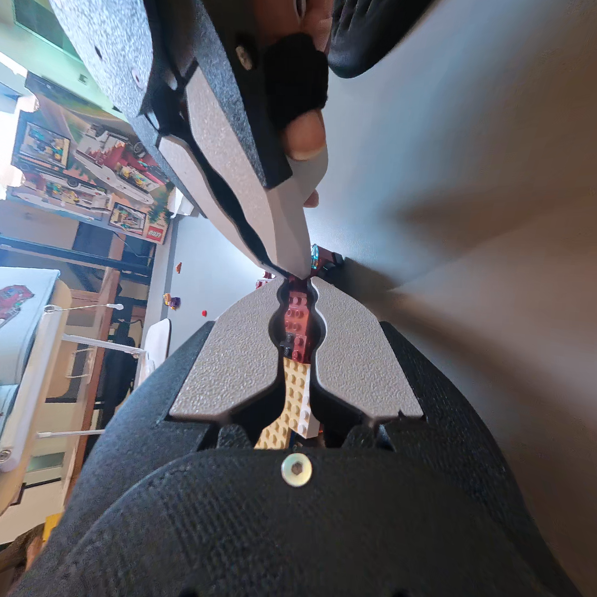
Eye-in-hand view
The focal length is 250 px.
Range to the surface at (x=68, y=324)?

2366 mm

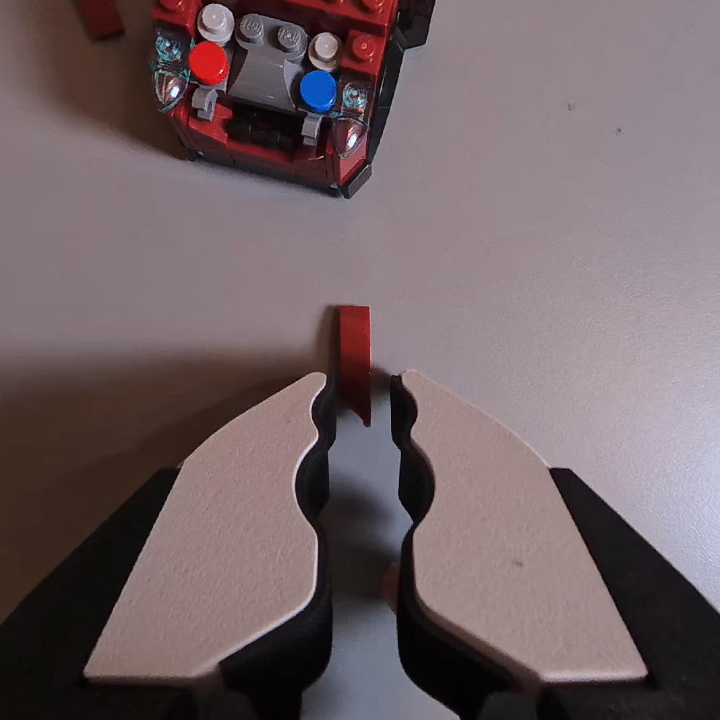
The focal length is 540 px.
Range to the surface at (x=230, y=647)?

63 mm

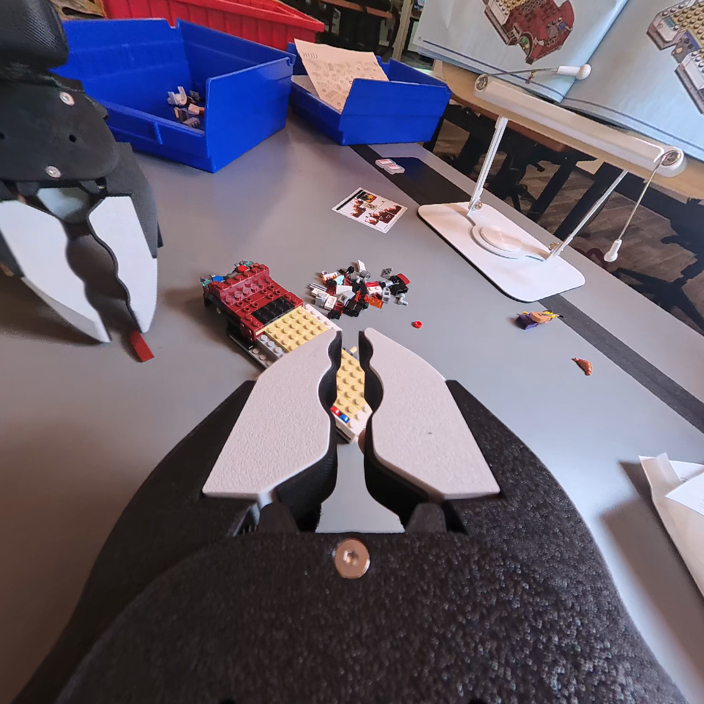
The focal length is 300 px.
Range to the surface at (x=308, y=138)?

556 mm

